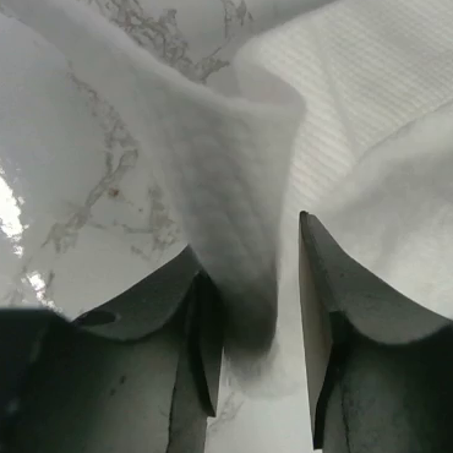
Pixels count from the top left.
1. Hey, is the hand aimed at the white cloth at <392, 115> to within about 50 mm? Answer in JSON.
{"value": false}
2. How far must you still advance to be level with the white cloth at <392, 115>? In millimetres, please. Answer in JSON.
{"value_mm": 96}
